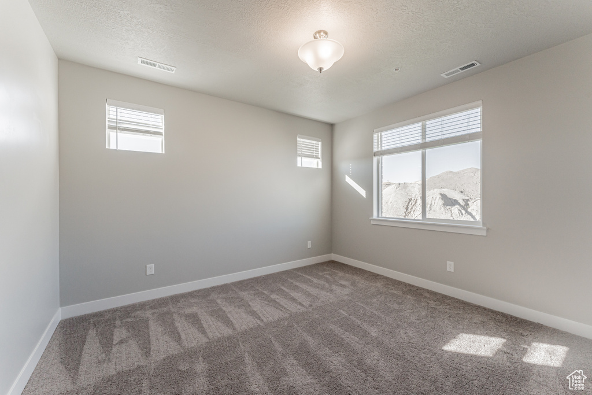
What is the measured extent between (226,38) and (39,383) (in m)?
3.04

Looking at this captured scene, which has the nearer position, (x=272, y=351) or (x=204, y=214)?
(x=272, y=351)

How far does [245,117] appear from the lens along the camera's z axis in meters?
3.94

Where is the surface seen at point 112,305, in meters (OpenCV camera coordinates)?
(-2.12, 1.24, 2.89)

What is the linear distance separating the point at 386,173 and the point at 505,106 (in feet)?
5.70

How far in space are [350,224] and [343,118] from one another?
6.51ft

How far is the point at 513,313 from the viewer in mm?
2678

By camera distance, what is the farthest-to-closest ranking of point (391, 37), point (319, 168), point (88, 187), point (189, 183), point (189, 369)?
point (319, 168), point (189, 183), point (88, 187), point (391, 37), point (189, 369)

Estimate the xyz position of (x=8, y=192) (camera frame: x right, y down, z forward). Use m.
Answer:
(-1.78, -0.03, 1.54)

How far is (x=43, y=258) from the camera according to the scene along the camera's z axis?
84.7 inches

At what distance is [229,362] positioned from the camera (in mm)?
1951

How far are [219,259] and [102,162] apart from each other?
1.91 metres

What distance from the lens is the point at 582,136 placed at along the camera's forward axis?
2301mm

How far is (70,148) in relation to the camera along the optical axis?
269 cm

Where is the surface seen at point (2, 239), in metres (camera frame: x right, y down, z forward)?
(-1.71, 0.24, 1.45)

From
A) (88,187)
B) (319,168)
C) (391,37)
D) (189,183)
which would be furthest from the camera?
(319,168)

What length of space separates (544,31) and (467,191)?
1.68 meters

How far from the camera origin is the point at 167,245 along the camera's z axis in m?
3.27

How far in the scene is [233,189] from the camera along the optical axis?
384 centimetres

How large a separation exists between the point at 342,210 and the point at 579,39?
3.53 meters

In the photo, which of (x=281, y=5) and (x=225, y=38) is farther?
(x=225, y=38)

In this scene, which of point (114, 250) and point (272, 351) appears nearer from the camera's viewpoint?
point (272, 351)

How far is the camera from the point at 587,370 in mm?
1844
